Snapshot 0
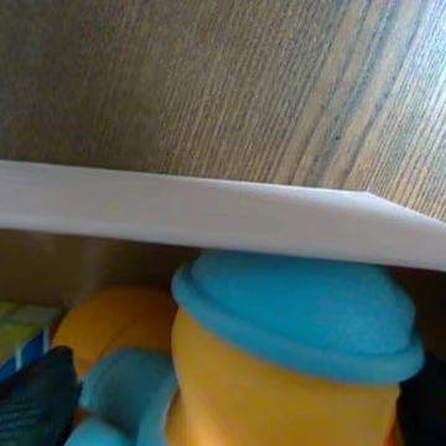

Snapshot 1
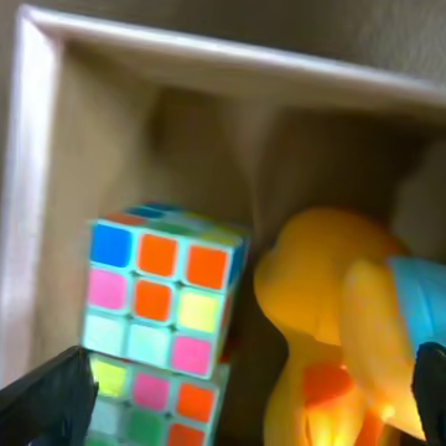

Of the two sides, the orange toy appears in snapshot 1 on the right.
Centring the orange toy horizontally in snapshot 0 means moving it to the right.
